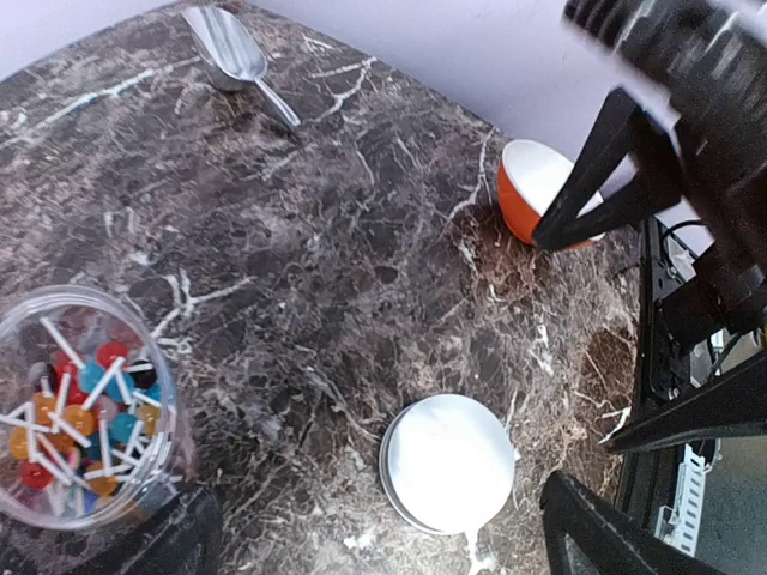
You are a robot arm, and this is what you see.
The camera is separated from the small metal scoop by 32.1 centimetres.
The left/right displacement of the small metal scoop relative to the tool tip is 13.0 centimetres to the left.
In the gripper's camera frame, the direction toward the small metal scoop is up.
